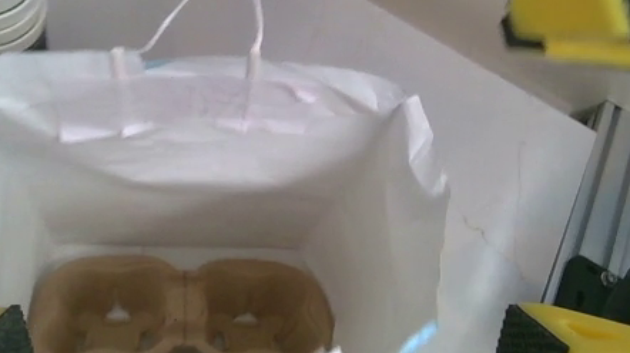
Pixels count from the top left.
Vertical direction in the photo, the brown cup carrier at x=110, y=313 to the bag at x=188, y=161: up.
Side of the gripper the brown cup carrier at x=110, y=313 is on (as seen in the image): left
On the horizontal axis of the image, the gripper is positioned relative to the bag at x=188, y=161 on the right.
